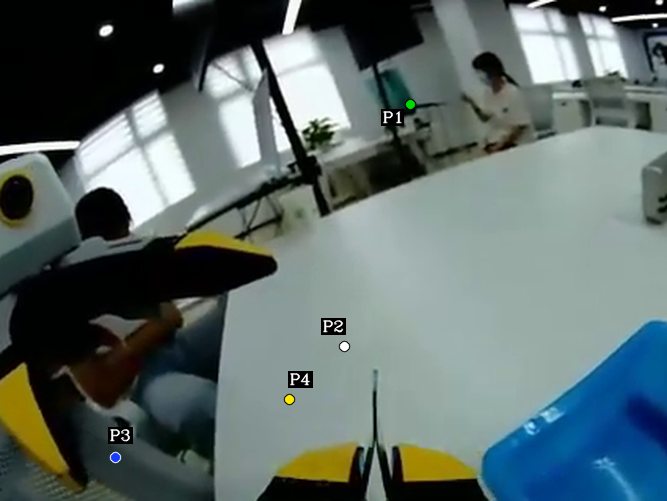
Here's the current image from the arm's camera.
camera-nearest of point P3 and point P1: Point P3.
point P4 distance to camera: 24.0 cm.
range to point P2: 27.7 cm.
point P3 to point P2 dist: 20.7 cm.
